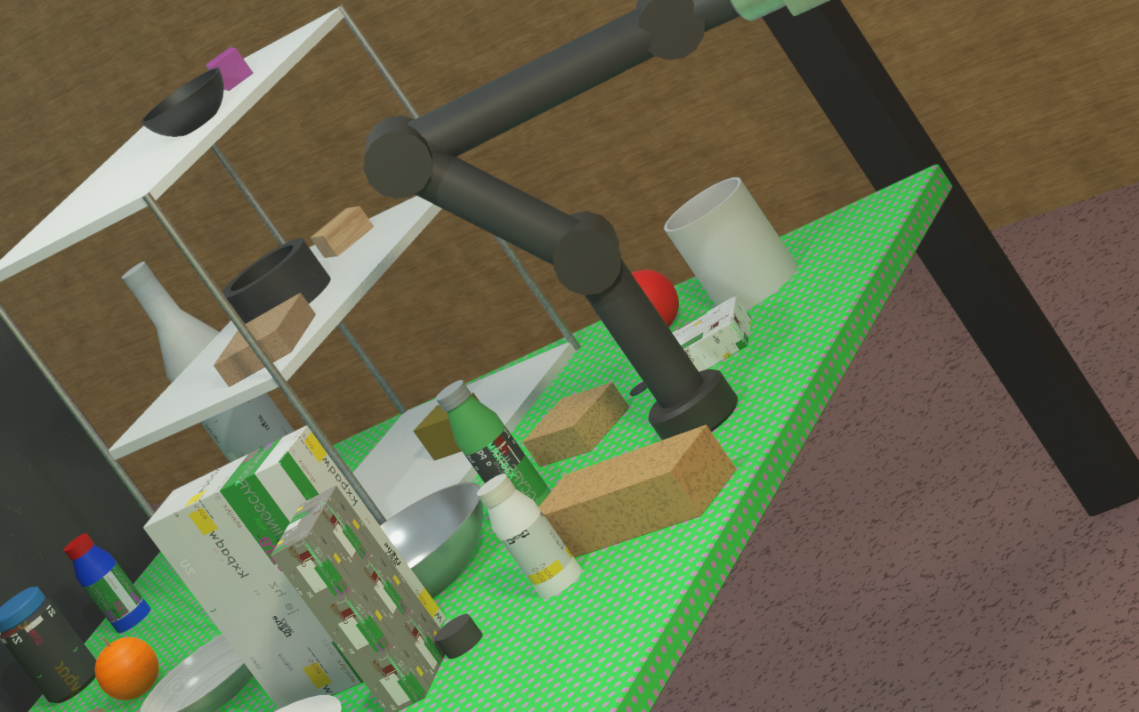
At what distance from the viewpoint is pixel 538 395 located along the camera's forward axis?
3.470 meters

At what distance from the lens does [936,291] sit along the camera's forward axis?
19.670 ft

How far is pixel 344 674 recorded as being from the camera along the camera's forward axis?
3027mm

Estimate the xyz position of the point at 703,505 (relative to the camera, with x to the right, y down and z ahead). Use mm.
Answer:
(112, 125, 2876)

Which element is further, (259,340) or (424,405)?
(424,405)

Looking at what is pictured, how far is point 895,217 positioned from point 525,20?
10.624 feet

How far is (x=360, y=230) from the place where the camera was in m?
3.508

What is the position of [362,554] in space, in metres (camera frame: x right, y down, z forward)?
(-0.176, 0.168, 2.914)

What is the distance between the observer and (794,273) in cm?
331.0

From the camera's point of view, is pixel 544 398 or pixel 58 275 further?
pixel 58 275

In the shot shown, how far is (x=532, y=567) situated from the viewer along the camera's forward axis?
2.914 metres

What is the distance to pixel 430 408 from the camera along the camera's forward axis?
363.9 cm

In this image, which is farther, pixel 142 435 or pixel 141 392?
pixel 141 392

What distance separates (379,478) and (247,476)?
1.891 ft

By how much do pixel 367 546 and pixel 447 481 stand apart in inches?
17.57

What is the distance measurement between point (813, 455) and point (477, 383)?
2.099m

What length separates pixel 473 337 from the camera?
23.222 ft
